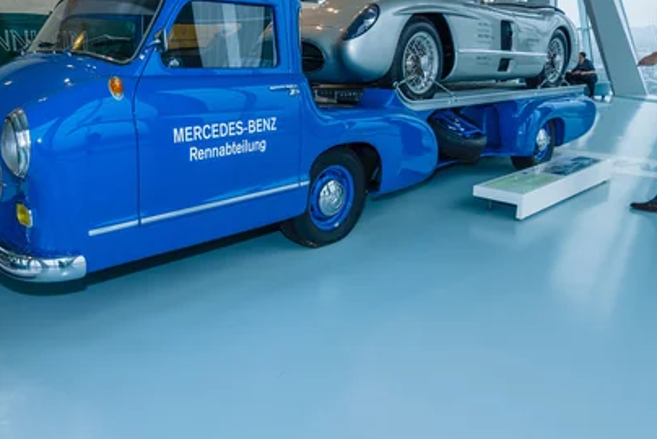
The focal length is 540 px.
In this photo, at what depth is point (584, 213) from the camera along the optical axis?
4.67m

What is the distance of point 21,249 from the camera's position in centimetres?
230

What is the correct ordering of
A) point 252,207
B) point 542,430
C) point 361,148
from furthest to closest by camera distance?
point 361,148, point 252,207, point 542,430

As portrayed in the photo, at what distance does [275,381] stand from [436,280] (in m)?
1.37

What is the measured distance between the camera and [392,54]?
4.13 m

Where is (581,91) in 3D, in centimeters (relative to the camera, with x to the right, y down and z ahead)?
(295, -152, 665)

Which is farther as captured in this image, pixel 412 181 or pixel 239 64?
pixel 412 181

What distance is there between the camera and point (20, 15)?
20.5ft

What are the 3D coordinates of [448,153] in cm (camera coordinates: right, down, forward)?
(105, -60, 493)

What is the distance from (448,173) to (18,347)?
185 inches

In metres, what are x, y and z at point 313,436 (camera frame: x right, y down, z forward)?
(-0.06, 0.76, 1.95)

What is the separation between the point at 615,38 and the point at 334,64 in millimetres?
13637

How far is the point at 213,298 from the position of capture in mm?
2918

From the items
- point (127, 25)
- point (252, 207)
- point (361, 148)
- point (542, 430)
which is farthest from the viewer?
point (361, 148)

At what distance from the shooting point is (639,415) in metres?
2.20

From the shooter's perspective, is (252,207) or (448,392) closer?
(448,392)

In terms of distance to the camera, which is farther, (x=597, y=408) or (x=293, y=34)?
(x=293, y=34)

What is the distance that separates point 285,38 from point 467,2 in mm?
2437

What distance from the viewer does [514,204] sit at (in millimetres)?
4403

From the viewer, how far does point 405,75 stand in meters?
4.46

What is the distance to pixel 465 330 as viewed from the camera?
2.73 metres

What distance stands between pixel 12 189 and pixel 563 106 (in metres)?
5.39

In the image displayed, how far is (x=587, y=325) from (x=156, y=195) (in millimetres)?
2209
